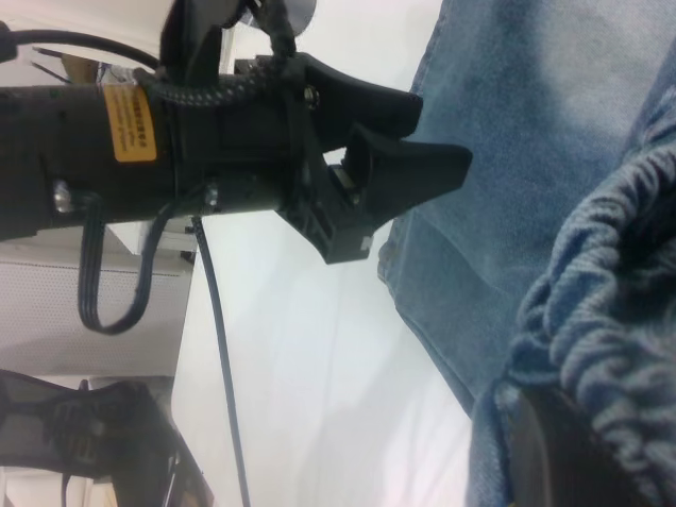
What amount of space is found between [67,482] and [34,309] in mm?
981

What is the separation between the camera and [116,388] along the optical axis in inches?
110.14

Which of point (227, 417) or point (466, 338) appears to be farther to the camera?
point (227, 417)

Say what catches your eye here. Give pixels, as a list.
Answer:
- gathered waistband (614, 306)

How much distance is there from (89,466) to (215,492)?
89.29 inches

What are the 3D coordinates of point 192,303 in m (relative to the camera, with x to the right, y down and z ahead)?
(-0.207, 0.071, 0.922)

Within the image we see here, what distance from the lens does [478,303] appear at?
39.8cm

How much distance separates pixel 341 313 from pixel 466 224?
188 millimetres

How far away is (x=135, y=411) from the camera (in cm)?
270.8

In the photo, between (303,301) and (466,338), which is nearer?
(466,338)

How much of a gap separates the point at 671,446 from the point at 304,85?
21.8cm

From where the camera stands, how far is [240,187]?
0.278 meters

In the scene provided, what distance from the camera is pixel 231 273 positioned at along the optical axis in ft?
2.633

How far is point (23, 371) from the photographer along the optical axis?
299.0 cm

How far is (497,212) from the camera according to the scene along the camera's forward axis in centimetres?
39.0

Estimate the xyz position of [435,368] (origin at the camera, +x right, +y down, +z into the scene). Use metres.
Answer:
(0.069, 0.081, 0.456)

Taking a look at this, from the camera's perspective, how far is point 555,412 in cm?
10.8

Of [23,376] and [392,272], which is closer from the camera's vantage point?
[392,272]
